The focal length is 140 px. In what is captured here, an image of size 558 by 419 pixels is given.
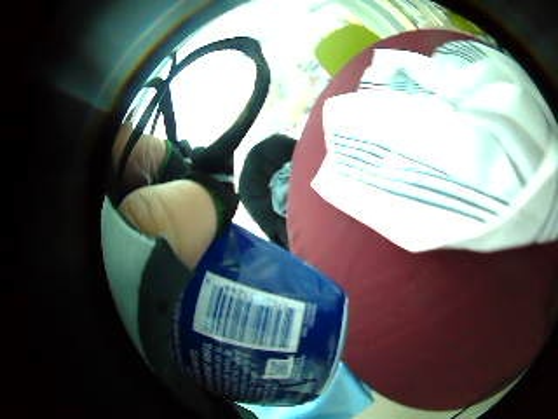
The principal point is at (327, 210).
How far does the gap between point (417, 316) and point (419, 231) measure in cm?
10.0

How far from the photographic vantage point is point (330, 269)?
224mm

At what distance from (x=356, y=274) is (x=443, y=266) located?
11.4cm

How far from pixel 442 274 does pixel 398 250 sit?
59 millimetres

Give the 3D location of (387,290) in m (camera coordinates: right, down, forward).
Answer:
(0.073, 0.096, 0.145)

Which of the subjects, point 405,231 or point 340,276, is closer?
point 405,231

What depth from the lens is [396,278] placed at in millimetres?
142

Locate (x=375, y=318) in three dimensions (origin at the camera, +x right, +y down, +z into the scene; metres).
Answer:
(0.063, 0.140, 0.144)

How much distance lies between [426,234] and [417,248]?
18 millimetres

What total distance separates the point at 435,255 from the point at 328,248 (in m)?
0.164

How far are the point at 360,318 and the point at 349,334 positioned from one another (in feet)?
0.130

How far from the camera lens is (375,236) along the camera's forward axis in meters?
0.173

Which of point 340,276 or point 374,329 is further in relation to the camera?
point 340,276

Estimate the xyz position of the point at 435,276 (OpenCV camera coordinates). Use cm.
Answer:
(11.2, 6.8, 11.0)

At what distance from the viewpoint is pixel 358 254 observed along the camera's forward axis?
0.188m

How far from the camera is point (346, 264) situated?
0.659ft

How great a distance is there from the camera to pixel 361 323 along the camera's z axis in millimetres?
156

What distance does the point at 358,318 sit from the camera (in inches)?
6.40

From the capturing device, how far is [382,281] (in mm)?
153

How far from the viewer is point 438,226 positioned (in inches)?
4.06
